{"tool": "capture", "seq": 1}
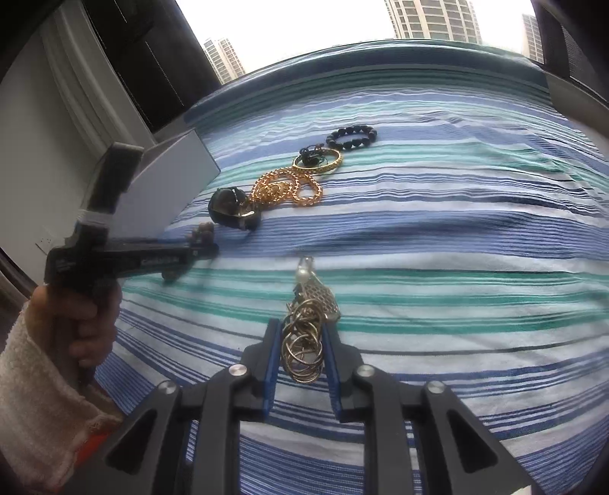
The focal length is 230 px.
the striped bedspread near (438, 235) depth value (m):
0.166
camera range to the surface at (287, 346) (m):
0.115
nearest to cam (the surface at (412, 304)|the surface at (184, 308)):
surface at (412, 304)
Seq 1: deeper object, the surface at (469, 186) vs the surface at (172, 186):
surface at (172, 186)
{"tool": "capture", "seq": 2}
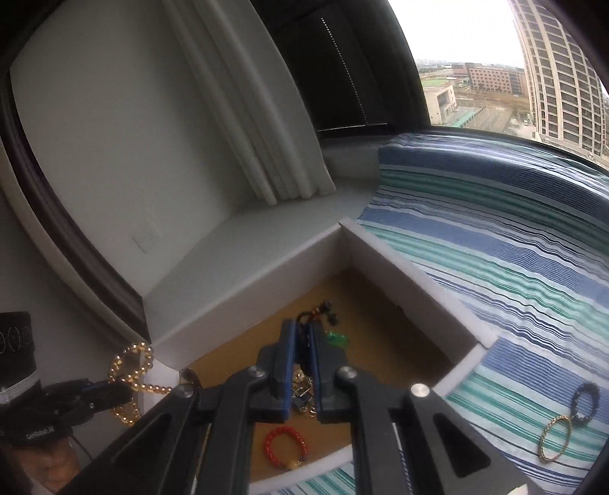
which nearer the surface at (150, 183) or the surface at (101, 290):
surface at (101, 290)
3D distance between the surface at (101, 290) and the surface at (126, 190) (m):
0.360
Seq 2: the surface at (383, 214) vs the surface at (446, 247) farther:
surface at (383, 214)
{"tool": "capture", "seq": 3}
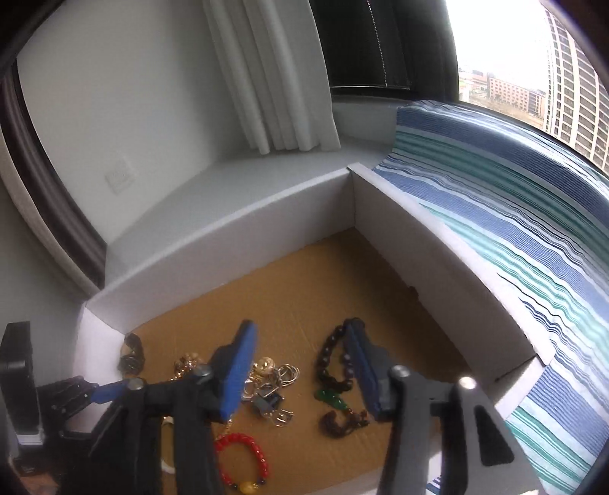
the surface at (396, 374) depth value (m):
0.072
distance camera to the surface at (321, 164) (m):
0.539
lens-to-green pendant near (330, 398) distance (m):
0.209
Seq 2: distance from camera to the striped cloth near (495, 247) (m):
0.341
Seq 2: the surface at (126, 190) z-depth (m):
0.637
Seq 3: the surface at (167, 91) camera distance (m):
0.512
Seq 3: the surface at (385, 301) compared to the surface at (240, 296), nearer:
surface at (385, 301)
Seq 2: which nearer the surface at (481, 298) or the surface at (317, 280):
surface at (481, 298)
